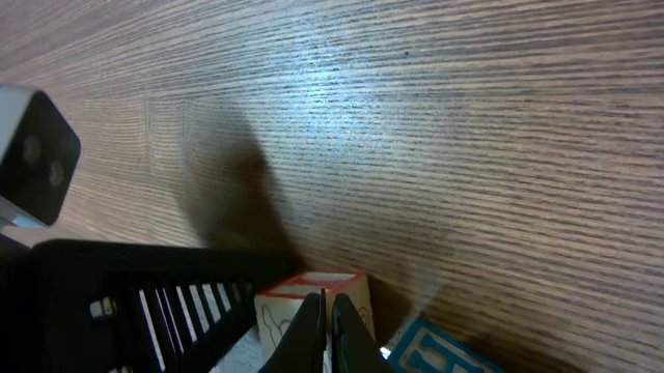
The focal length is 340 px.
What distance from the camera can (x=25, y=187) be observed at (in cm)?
11.9

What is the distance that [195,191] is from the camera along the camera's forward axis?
17.1 centimetres

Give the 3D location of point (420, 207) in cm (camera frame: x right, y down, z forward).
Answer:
(3.0, 0.7, 10.9)

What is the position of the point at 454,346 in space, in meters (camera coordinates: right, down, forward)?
(0.039, 0.049, 0.103)

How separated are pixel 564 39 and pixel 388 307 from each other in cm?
9.5

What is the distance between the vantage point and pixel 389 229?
11.5cm

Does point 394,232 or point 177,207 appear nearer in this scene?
point 394,232

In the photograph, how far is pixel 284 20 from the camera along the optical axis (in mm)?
132

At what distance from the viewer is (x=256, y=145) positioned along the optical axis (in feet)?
0.477

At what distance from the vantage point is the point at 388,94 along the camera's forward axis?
0.111 meters

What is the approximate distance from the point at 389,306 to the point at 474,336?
0.028 metres

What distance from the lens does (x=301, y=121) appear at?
131mm

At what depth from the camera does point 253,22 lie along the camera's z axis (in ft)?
0.461

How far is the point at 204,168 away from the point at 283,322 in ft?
0.292

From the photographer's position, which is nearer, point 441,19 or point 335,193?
point 441,19

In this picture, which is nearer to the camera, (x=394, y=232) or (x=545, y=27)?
(x=545, y=27)

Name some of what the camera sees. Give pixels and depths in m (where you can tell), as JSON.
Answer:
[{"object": "red-edged cube", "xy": [311, 289]}, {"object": "blue-lettered cube", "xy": [436, 352], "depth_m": 0.097}]

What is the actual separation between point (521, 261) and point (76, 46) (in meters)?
0.292
